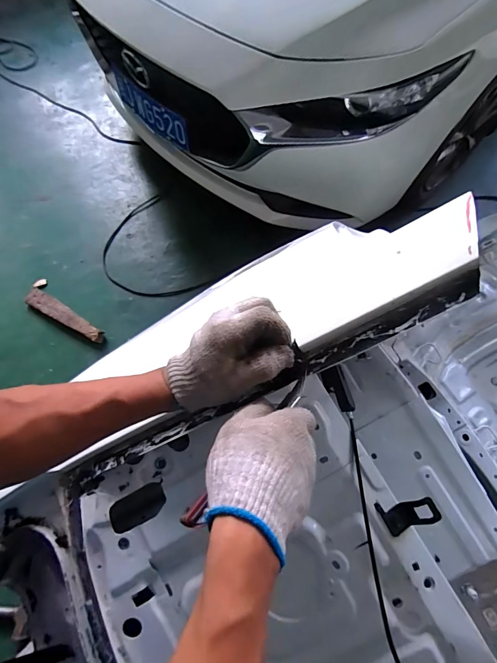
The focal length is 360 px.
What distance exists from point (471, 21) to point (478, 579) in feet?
4.19

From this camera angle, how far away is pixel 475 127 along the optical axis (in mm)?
1465

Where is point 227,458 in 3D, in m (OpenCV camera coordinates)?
(-0.016, 0.096, 0.272)

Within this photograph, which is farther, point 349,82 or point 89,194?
point 89,194

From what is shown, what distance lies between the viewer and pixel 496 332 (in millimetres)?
1188

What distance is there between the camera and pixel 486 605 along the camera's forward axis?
0.51m

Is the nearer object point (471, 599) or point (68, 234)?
point (471, 599)

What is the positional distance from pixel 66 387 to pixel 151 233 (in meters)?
1.49

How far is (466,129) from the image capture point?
4.588 feet

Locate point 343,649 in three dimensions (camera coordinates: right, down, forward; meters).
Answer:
(0.115, 0.383, 0.436)

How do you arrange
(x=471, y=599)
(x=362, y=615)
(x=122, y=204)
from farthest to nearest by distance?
(x=122, y=204)
(x=471, y=599)
(x=362, y=615)

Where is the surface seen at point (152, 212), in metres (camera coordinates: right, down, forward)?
(-0.464, -0.574, 1.749)

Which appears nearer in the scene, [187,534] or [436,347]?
[187,534]

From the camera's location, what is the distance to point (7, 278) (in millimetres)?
1680

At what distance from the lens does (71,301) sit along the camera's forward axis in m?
1.55

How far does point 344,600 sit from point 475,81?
1.44 metres

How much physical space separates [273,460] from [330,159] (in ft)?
3.76

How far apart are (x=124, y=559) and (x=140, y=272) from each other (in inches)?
51.87

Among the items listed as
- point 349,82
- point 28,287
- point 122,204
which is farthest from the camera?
point 122,204

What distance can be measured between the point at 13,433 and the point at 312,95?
1091 millimetres

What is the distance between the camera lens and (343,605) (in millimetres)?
437

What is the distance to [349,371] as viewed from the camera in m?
0.59

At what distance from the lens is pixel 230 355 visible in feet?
1.10
